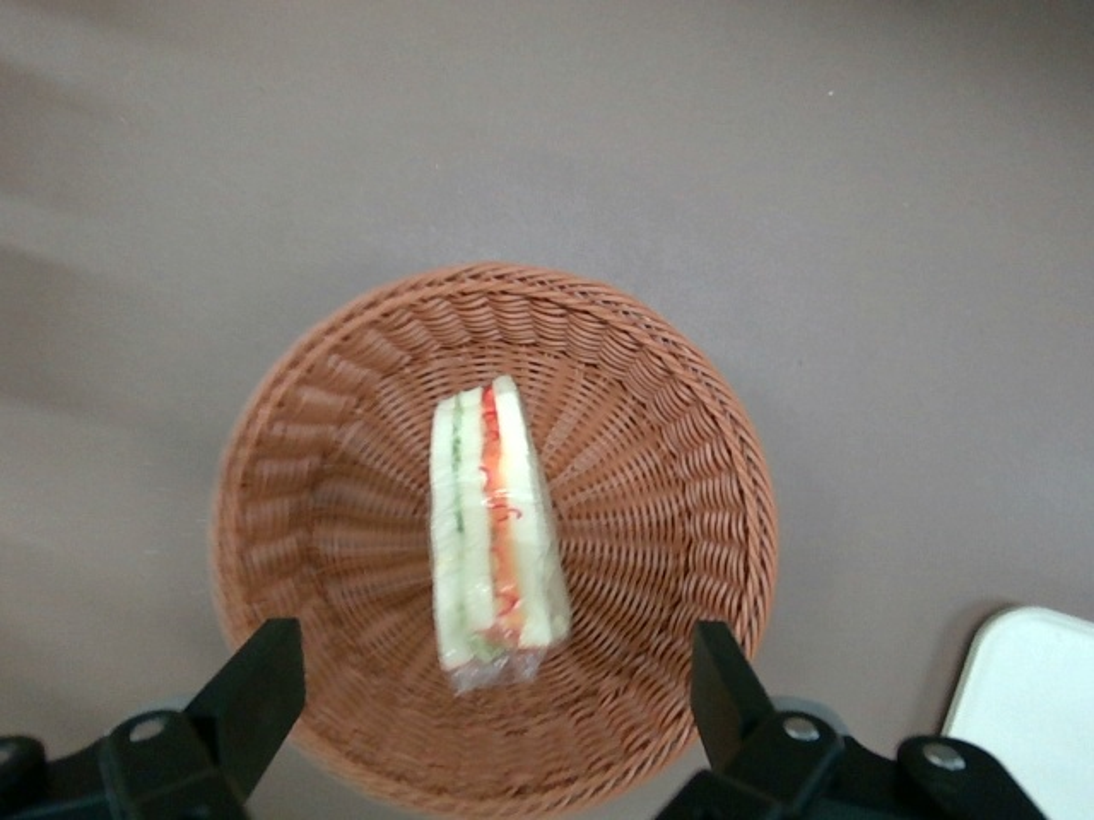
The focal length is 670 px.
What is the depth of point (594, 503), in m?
0.38
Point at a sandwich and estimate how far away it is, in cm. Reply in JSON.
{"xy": [496, 530], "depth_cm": 29.5}
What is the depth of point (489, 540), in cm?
29.2
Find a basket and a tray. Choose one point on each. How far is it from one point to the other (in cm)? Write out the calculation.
Basket: at (684, 445), depth ≈ 36.9 cm
Tray: at (1035, 701), depth ≈ 40.2 cm
Gap across the image ≈ 27.2 cm
Depth gap = 40.2 − 36.9 = 3.3 cm
Total distance = √(gap across the image² + depth gap²) = √(27.2² + 3.3²) = 27.4 cm
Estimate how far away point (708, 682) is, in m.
0.13
